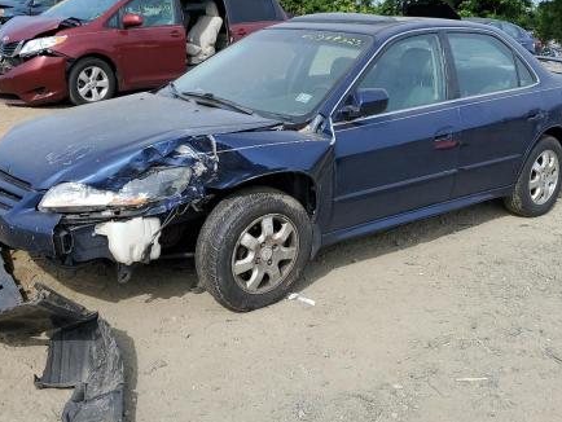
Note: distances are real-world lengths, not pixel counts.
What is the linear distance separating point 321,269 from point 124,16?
5869 mm

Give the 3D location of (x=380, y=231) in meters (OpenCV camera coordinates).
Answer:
(0.70, 0.14, 4.87)

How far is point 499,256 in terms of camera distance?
4922 millimetres

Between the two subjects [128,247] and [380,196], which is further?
[380,196]

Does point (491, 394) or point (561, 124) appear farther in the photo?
point (561, 124)

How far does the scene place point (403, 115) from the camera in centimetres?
447

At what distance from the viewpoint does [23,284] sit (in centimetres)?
413

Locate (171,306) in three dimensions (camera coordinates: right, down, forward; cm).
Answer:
(-63, 55, 398)

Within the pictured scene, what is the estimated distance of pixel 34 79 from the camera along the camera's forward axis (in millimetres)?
8568

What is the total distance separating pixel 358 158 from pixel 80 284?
1.84 metres

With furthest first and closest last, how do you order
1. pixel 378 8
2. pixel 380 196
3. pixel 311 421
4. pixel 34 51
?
pixel 378 8, pixel 34 51, pixel 380 196, pixel 311 421

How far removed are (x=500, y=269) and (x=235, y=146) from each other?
6.96 feet

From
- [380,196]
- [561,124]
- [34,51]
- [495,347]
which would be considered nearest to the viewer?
[495,347]

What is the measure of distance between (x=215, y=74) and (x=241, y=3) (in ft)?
17.7

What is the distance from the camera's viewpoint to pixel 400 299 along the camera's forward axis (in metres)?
4.21

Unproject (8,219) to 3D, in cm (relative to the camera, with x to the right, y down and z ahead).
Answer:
(-142, 4, 358)

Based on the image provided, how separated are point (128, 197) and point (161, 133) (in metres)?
0.49

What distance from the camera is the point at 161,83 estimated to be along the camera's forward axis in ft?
31.9

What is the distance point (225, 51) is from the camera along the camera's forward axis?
17.1ft

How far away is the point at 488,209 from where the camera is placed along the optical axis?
234 inches

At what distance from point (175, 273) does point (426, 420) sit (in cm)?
191

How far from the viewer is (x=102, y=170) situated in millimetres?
3560

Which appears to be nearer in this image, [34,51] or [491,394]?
[491,394]
